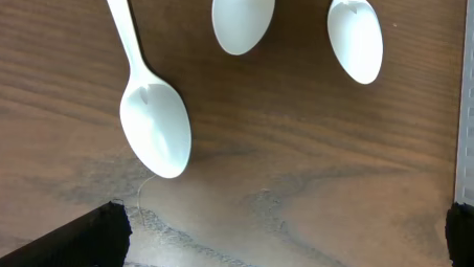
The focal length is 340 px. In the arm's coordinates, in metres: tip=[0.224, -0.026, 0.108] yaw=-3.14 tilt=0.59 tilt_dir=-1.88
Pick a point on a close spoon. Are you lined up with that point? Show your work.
Close spoon: pixel (154, 116)
Spot straight below the gripper: (244, 175)
Error right in the picture ≈ -0.054 m
Error up in the picture ≈ 0.035 m
Picture right, in the arm's axes = (cos(yaw), sin(yaw)) = (cos(-3.14), sin(-3.14)) = (-1.000, -0.002)
Picture up, in the arm's axes = (-sin(yaw), cos(yaw)) = (0.002, -1.000)
Move = error right × picture right + error up × picture up = -0.054 × (-1.000, -0.002) + 0.035 × (0.002, -1.000) = (0.054, -0.035) m
Goal = tip + move = (0.224, -0.026) + (0.054, -0.035) = (0.278, -0.061) m
Distance to move = √(0.054² + (-0.035)²) = 0.064 m
Lined up (within 0.02 m)? 0.064 ≥ 0.02, so no
